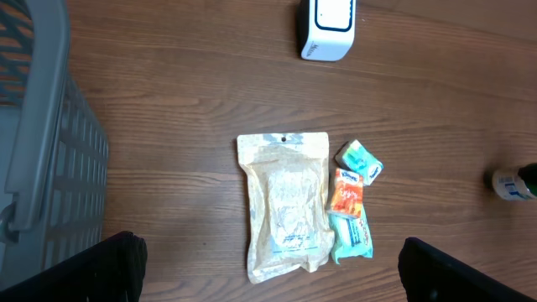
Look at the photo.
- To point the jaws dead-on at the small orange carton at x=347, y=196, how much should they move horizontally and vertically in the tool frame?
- Right 12.6 cm, then down 18.7 cm
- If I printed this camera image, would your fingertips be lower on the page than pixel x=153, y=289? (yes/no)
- No
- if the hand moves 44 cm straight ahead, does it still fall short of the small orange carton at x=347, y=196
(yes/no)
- no
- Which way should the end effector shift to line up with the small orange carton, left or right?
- Right!
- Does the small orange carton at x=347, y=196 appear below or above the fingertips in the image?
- Above
